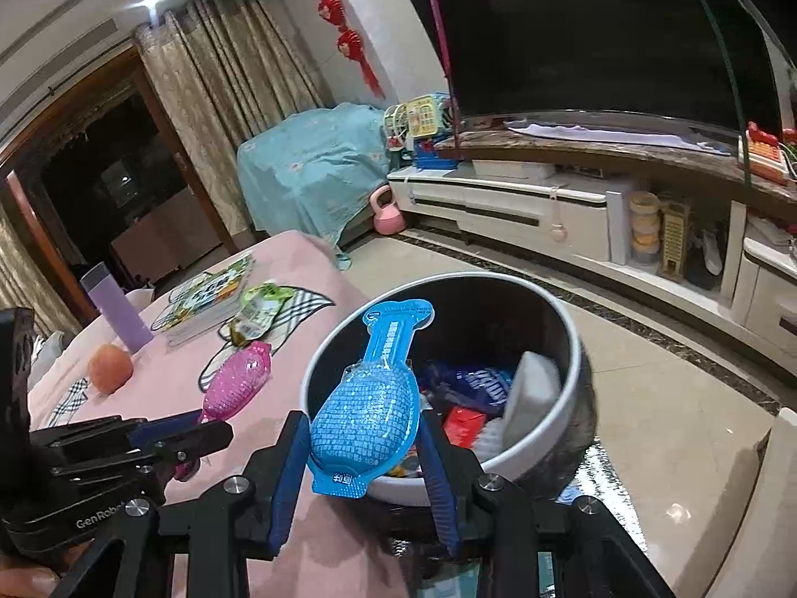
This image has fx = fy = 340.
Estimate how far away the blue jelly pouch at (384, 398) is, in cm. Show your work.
Real size: about 3.4 cm
Edges: (332, 391), (420, 404)
Size in pixels = sqrt((420 - 332)^2 + (404 - 391)^2) = 89 px
Depth = focal length * real size / size in pixels = 340 * 3.4 / 89 = 13.0 cm
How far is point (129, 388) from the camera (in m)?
0.478
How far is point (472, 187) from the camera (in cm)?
112.1
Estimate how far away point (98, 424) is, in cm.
16.7
